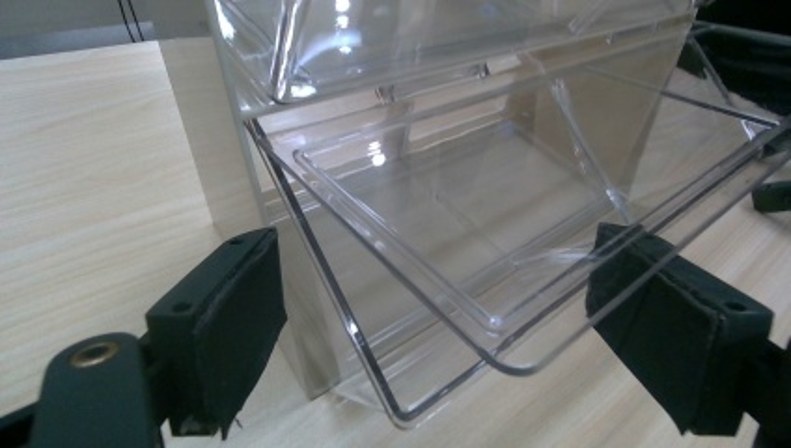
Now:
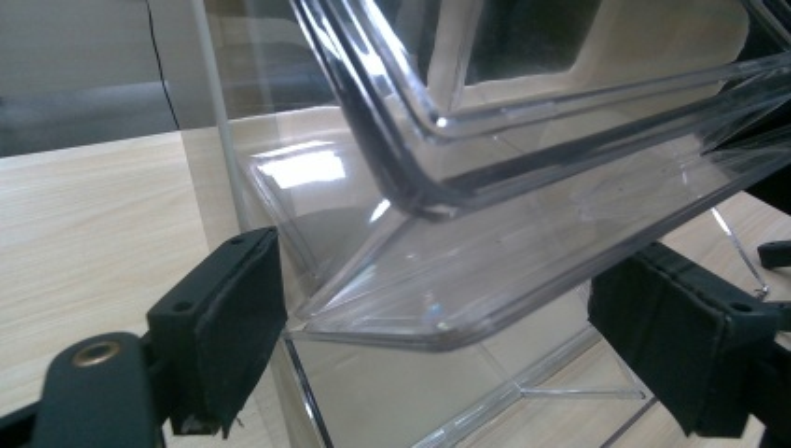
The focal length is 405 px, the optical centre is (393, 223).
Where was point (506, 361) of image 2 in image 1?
[498, 243]
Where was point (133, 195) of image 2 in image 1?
[99, 101]
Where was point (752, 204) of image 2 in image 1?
[741, 108]
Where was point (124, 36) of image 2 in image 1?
out of view
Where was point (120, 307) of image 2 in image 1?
[95, 203]
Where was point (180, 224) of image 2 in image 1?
[153, 128]
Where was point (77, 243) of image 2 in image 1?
[42, 146]
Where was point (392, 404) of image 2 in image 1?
[385, 282]
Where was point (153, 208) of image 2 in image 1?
[123, 113]
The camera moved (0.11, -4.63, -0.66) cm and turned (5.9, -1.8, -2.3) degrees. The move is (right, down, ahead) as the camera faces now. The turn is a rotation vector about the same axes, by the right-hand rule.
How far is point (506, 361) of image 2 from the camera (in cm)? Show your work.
Same point in image 1: (498, 243)
Lens distortion: small
Corrected for the turn = (498, 243) rotated by (-5.9, 1.8, 2.3) degrees = (511, 290)
Disparity in y = 290 − 361 = -71 px
Pixels from centre = 290 − 223 = 67 px
Depth = (focal length × move down − pixels from centre × move ahead) ÷ disparity = (405 × (-4.63) − 67 × (-0.66)) ÷ (-71) = (-1875.15 − (-44.22)) ÷ (-71) = -1830.93 ÷ (-71) = 25.8 cm
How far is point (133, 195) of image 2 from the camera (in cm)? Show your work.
Same point in image 1: (99, 101)
Lens distortion: small
Corrected for the turn = (99, 101) rotated by (-5.9, 1.8, 2.3) degrees = (129, 137)
Disparity in y = 137 − 195 = -58 px
Pixels from centre = 137 − 223 = -86 px
Depth = (focal length × move down − pixels from centre × move ahead) ÷ disparity = (405 × (-4.63) − (-86) × (-0.66)) ÷ (-58) = (-1875.15 − 56.76) ÷ (-58) = -1931.91 ÷ (-58) = 33.3 cm
